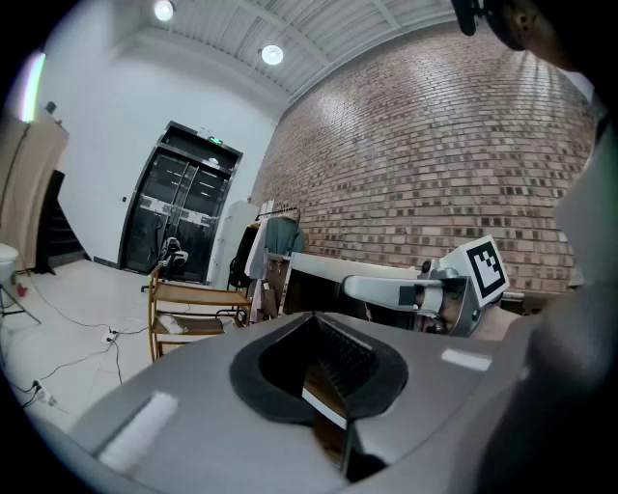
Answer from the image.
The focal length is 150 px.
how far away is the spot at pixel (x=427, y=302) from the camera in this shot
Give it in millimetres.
about 116 millimetres
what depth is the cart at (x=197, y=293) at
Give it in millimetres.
about 865 millimetres
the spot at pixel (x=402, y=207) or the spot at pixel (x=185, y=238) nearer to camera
the spot at pixel (x=402, y=207)
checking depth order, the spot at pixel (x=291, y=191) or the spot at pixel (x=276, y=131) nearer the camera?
the spot at pixel (x=291, y=191)
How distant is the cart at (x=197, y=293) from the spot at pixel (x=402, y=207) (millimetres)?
about 1523 millimetres
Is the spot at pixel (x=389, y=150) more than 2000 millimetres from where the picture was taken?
no
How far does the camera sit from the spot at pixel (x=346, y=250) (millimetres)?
about 1092 millimetres
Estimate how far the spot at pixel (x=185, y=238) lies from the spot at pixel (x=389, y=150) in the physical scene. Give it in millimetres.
about 3764 millimetres
